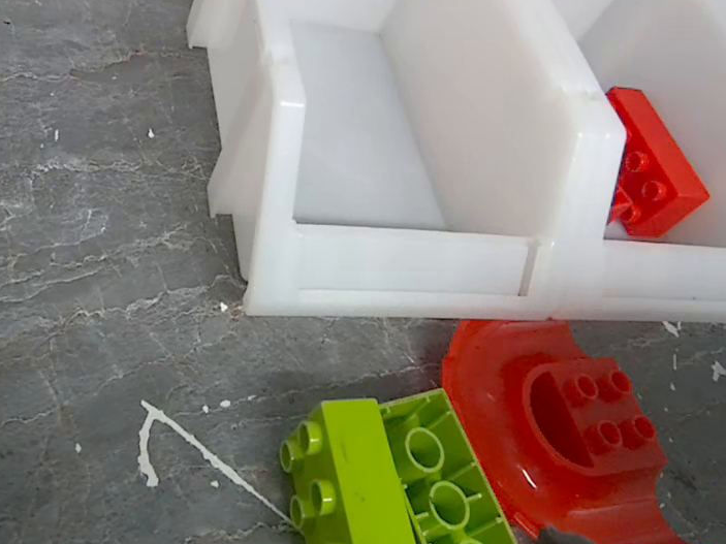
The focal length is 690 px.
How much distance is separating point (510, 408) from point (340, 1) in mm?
199

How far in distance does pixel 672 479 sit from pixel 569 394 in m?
0.06

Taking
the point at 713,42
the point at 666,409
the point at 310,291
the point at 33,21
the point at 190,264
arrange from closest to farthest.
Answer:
the point at 310,291 → the point at 190,264 → the point at 33,21 → the point at 666,409 → the point at 713,42

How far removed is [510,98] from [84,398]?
0.19m

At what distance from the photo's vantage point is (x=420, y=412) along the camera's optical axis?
0.25 m

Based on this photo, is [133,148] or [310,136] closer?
[133,148]

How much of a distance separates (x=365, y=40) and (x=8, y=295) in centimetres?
22.6

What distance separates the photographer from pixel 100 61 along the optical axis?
284 millimetres

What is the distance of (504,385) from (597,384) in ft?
0.11

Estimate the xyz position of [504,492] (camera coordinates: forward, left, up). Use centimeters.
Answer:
(25.3, -4.3, -6.6)

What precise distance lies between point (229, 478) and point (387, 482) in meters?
0.05

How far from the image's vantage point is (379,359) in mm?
273

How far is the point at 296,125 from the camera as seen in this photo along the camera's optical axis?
210mm

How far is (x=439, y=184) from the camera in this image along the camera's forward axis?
0.33 meters

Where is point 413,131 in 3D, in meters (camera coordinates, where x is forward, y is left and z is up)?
(0.343, -0.022, 0.065)

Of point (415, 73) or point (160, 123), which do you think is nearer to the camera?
point (160, 123)

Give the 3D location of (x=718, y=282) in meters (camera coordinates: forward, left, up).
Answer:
(0.317, -0.135, -0.001)

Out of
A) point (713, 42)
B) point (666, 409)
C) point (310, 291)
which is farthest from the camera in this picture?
point (713, 42)

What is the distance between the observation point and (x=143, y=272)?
0.24 m

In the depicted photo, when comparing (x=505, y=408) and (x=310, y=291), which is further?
(x=505, y=408)

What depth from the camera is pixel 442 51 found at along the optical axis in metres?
0.32

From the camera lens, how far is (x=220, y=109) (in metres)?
0.29

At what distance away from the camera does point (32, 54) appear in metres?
0.27
